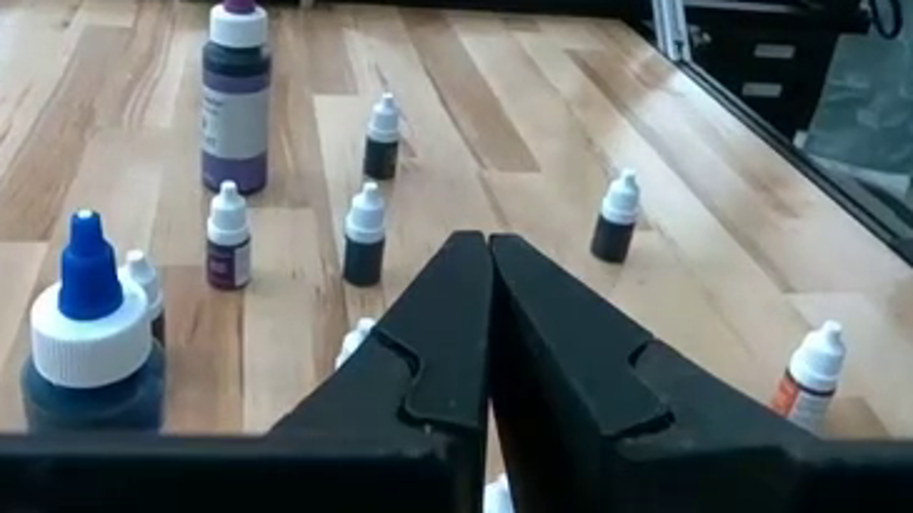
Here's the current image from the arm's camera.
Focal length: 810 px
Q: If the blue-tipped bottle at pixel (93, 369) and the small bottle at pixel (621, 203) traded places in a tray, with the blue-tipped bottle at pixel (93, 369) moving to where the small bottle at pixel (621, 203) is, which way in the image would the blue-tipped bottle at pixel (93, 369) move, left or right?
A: right
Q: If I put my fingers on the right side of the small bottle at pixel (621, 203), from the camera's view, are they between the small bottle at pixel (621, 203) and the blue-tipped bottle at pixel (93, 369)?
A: no
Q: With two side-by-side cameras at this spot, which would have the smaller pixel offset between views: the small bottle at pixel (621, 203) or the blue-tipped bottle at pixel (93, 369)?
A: the small bottle
